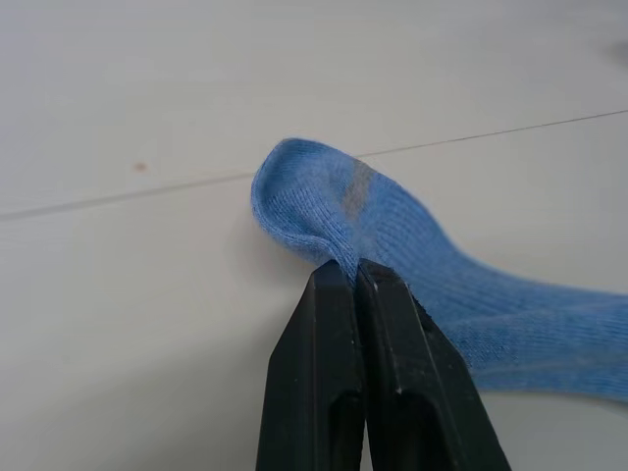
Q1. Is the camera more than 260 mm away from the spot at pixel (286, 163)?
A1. no

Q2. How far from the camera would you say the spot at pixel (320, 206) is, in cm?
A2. around 11.2 cm

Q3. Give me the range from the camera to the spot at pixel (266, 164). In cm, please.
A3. around 12.3 cm

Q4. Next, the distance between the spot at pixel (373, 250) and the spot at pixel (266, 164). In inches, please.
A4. around 1.7 in

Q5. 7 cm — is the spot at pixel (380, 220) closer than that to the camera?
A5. no

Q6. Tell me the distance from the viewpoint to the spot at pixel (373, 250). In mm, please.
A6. around 117 mm

